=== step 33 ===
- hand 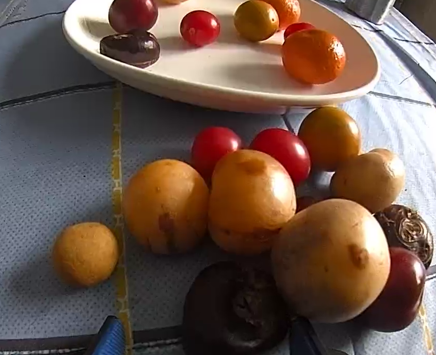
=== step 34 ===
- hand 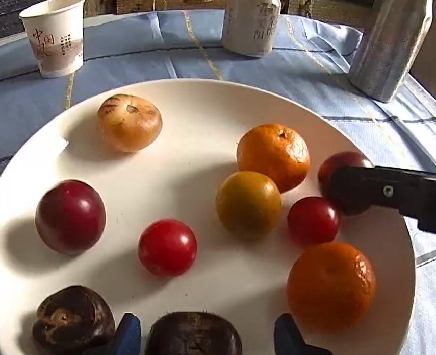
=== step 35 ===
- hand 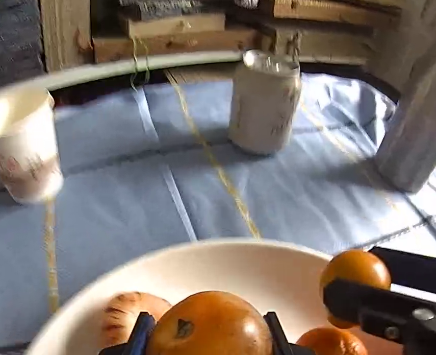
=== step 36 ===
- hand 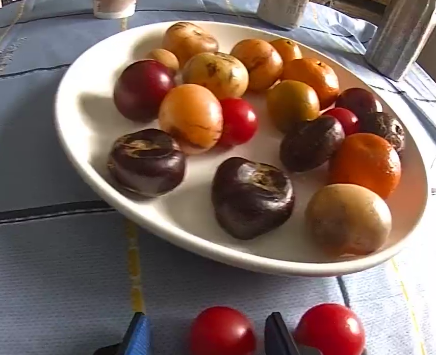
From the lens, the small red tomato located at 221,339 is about 10.4 cm away.
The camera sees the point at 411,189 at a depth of 18.1 cm.
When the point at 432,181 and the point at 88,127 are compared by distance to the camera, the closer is the point at 88,127.
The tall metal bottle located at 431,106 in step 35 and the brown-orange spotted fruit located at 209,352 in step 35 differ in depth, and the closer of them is the brown-orange spotted fruit.
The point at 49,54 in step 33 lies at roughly 22.5 cm from the camera.
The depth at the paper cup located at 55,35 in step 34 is 27.3 cm.
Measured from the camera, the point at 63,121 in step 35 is 32.3 cm away.
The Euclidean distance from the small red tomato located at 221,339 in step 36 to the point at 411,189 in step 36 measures 15.9 cm.
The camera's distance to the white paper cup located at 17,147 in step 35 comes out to 20.3 cm.
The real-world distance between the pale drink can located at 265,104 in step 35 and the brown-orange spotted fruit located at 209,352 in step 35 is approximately 23.2 cm.
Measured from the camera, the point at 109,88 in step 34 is 29.6 cm away.
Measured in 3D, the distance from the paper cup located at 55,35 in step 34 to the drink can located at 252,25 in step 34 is 21.6 cm.
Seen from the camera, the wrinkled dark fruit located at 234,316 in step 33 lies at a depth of 10.6 cm.
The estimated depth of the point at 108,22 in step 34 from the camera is 39.8 cm.
